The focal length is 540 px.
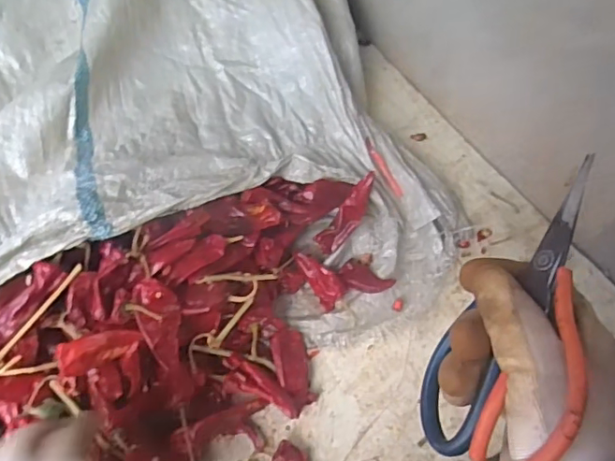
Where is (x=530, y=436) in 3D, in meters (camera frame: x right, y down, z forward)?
(0.098, 0.090, 0.233)

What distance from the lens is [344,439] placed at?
1.730 ft

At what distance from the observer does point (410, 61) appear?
0.80m

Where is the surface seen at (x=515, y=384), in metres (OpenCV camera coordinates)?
(0.095, 0.070, 0.241)

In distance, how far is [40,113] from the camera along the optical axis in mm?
617

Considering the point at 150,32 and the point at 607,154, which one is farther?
the point at 150,32

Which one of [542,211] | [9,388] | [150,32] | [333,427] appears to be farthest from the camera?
[150,32]

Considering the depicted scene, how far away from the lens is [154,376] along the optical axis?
53.8cm

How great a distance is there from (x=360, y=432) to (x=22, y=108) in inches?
19.70

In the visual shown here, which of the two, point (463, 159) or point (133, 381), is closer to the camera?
point (133, 381)

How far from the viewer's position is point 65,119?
0.63 metres

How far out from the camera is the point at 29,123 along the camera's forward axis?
612 millimetres

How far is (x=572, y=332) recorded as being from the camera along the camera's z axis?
9.69 inches

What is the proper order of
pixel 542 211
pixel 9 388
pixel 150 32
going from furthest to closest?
pixel 150 32, pixel 542 211, pixel 9 388

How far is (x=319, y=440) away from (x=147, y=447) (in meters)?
0.16

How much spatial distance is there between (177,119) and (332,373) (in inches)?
13.66

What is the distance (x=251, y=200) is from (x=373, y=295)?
0.568 feet

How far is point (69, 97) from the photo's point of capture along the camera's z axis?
627 mm

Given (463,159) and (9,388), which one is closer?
(9,388)

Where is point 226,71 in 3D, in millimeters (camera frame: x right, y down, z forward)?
(-106, -211, 722)

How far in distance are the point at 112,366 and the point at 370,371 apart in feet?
0.81

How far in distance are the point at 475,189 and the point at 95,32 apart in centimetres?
50.4

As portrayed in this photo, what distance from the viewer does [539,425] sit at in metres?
0.23
